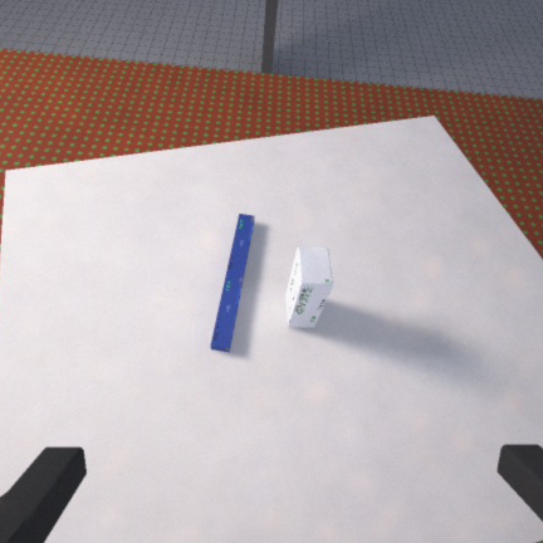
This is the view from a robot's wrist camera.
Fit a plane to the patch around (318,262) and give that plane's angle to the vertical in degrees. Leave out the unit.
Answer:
90
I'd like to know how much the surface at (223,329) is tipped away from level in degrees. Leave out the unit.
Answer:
0
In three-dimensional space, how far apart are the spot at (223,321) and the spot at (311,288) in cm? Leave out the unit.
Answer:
8.2
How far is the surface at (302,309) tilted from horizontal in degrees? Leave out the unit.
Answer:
90
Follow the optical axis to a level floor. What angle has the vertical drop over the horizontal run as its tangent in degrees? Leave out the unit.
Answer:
56
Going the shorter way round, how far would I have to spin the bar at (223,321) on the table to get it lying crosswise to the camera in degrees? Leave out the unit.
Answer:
83
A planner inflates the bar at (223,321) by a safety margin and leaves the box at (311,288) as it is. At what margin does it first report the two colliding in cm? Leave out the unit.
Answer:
3.9
